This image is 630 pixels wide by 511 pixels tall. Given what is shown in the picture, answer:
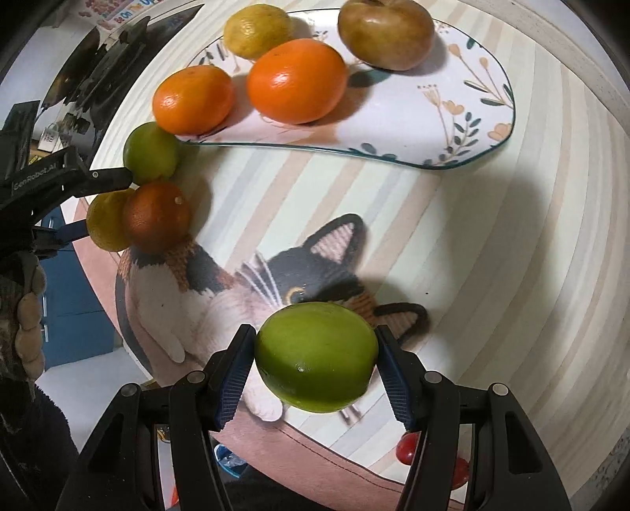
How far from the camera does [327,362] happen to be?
8.6 cm

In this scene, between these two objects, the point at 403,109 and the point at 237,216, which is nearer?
the point at 403,109

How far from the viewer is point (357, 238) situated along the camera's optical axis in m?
0.143

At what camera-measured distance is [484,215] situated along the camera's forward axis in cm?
12.1

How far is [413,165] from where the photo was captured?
0.107m

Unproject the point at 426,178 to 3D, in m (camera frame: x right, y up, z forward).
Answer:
(0.069, 0.054, 0.131)

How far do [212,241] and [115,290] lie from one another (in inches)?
6.43

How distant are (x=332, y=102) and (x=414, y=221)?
8.4cm

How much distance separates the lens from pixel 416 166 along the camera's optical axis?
0.106 m

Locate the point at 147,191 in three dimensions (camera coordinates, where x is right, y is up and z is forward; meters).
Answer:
(-0.114, 0.052, 0.133)

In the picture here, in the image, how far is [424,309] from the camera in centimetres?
13.2

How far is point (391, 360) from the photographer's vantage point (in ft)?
0.274

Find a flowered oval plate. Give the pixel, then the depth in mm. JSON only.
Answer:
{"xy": [452, 117], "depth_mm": 116}

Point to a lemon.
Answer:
(256, 29)

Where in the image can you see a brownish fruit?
(386, 33)

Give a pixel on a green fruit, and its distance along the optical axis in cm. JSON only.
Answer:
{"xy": [315, 355], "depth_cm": 8.7}

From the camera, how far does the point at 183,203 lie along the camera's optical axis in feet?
0.504

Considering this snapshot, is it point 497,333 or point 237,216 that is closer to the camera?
point 497,333

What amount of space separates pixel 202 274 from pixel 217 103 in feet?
0.413

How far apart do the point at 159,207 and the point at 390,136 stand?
154mm

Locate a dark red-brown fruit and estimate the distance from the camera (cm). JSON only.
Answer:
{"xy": [157, 216], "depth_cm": 13.6}

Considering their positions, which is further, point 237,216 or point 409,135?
point 237,216
